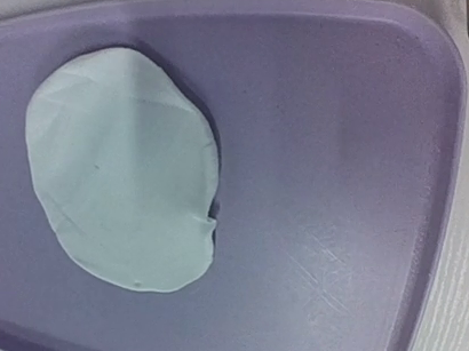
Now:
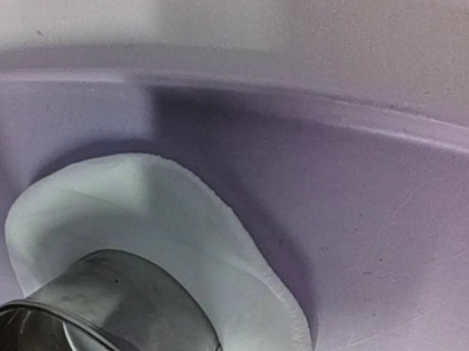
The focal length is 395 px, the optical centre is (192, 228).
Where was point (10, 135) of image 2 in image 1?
[32, 59]
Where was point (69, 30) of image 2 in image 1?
out of view
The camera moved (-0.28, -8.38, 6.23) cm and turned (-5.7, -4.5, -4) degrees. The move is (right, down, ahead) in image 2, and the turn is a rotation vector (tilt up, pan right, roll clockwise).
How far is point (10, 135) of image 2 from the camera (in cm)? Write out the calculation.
Match in image 1: (32, 59)
Lens distortion: too large to triangulate
Estimated depth ≈ 12.2 cm
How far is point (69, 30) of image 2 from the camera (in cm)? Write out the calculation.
Match in image 1: out of view, so can't triangulate
Estimated depth ≈ 9.8 cm
